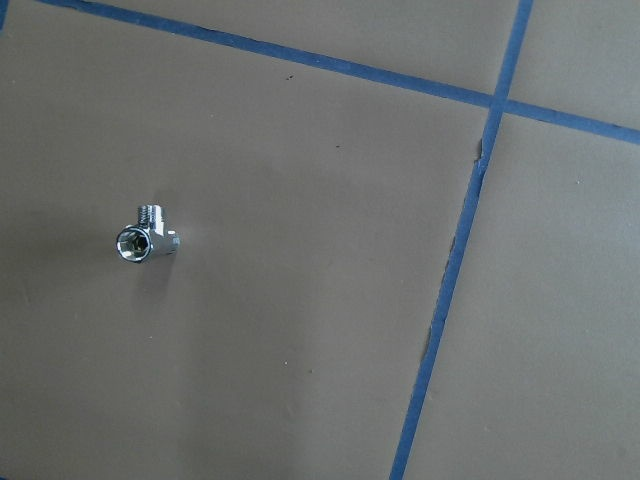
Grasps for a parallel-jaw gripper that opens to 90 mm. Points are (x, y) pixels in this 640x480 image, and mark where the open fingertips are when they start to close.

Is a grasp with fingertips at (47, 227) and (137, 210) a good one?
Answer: No

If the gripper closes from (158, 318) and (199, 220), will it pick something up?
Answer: No

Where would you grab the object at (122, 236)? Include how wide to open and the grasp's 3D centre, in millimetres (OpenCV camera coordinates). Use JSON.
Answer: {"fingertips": [[110, 237], [191, 227]], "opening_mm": 62, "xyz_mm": [-127, -4, 344]}

